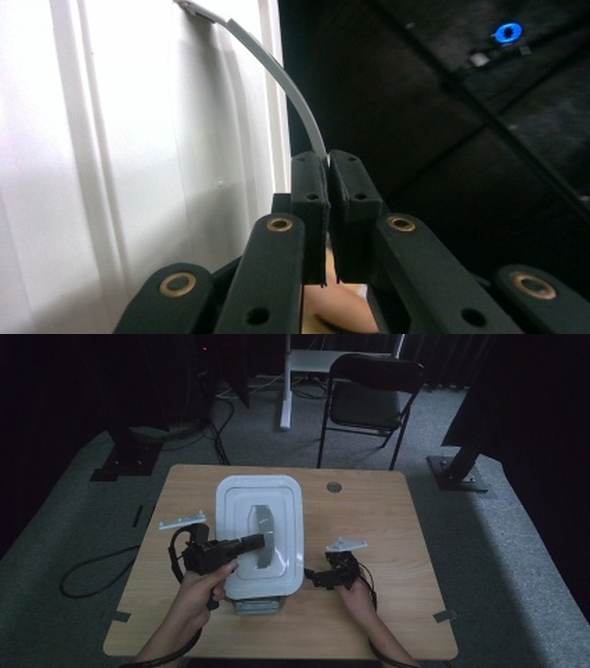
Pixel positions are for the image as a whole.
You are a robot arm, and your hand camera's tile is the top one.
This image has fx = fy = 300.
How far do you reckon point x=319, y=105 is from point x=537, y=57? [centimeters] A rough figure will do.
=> 85
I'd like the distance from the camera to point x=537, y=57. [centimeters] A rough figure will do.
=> 108
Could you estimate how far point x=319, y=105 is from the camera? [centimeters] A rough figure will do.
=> 144
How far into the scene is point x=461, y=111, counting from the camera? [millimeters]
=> 1199
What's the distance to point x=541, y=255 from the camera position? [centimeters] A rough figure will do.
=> 114
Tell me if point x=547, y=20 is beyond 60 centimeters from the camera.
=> Yes.
